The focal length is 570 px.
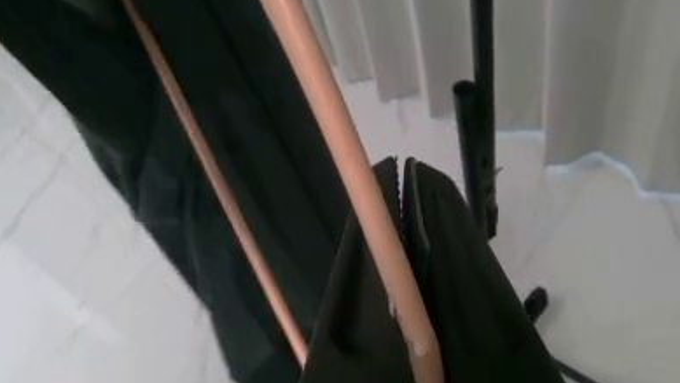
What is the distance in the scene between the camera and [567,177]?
1.427 m

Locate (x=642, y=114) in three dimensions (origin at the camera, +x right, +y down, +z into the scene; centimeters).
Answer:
(68.2, -17.3, 123.9)

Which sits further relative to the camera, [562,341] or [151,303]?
[151,303]

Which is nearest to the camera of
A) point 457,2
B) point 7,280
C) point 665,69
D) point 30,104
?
point 665,69

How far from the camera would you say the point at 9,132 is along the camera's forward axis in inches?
82.05

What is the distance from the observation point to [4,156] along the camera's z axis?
6.555 feet

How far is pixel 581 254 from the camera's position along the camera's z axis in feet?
4.219

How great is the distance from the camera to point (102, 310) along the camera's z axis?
147.9 cm

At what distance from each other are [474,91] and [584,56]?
755mm

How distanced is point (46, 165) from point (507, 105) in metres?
1.506

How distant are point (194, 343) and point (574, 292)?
0.894m

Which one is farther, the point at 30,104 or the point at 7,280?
the point at 30,104

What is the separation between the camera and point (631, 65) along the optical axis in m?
1.195

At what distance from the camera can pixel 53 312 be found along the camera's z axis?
1509mm

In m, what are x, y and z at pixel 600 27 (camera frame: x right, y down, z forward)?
(0.547, -0.344, 1.157)

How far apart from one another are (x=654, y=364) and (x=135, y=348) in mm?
1171

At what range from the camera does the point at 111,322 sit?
1449 millimetres

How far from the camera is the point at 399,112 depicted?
5.614ft

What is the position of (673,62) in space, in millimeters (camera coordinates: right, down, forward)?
(661, -256, 1083)

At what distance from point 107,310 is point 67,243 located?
0.307 m

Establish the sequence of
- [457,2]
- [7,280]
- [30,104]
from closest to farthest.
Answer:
[457,2]
[7,280]
[30,104]

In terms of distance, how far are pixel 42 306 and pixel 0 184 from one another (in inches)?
23.83

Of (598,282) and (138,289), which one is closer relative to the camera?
(598,282)
